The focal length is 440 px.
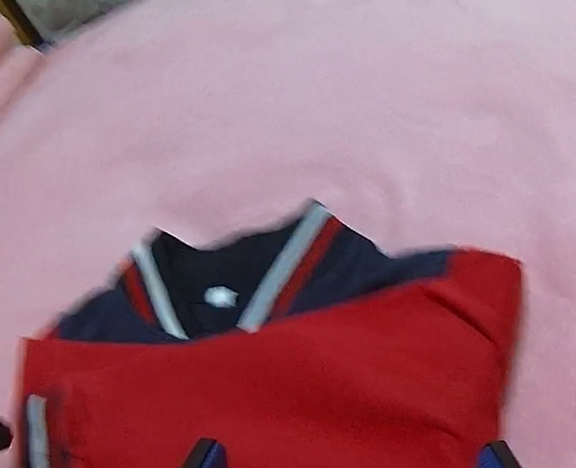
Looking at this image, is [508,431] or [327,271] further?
[327,271]

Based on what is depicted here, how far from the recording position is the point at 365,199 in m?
0.299

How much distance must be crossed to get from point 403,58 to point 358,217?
0.706 feet

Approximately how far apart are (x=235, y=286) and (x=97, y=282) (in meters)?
0.153

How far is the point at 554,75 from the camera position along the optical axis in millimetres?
339

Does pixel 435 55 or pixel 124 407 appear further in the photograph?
pixel 435 55

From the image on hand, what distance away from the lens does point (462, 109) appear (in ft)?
1.102

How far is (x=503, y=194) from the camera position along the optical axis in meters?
0.268

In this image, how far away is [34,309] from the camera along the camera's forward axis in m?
0.363

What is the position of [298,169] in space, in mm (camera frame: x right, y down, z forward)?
(7, -50, 341)

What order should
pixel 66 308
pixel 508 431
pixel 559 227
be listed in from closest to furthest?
pixel 508 431, pixel 559 227, pixel 66 308

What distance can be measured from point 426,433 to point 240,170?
0.264 meters

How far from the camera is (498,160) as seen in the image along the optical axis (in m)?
0.288

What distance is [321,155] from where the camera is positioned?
13.55 inches

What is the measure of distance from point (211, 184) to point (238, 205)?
44mm

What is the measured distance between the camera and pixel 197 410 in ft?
0.651

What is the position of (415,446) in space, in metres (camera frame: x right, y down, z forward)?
(0.050, 0.084, 0.155)

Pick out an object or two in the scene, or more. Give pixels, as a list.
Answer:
- jacket [274, 420]
